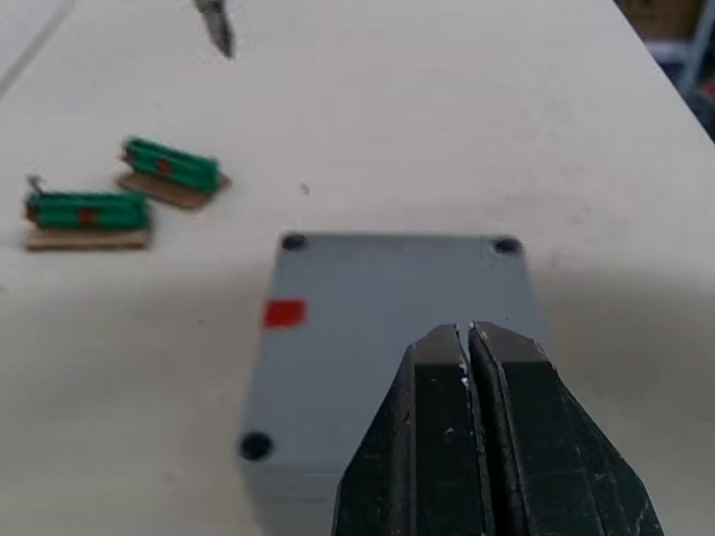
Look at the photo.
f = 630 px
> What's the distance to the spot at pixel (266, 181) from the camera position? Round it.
0.30 metres
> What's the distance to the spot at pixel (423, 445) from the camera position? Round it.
0.06 metres
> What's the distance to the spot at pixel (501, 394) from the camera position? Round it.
0.07 metres
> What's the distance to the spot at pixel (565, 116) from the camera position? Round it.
0.34 metres
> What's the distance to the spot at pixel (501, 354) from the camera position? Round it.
0.08 metres
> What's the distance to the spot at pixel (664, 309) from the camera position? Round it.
0.24 metres
